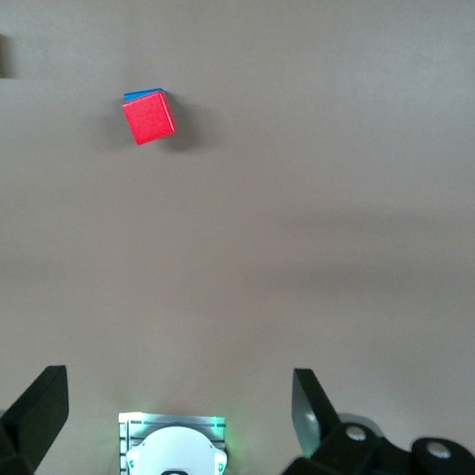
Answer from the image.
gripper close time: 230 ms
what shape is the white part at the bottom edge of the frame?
It has a rounded, dome-like top.
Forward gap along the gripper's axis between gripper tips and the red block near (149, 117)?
31.9 cm.
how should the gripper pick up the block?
Grip gently on opposite sides.
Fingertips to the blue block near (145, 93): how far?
40.2 cm.
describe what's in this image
A small block with a red top and a blue side sits on a plain grey surface, with black gripper fingers and a white rounded part on a metallic piece at the bottom edge.
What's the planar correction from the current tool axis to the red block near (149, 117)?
Left by 5.8 cm, up by 17.1 cm.
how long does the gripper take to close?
The gripper takes 230 ms to close.
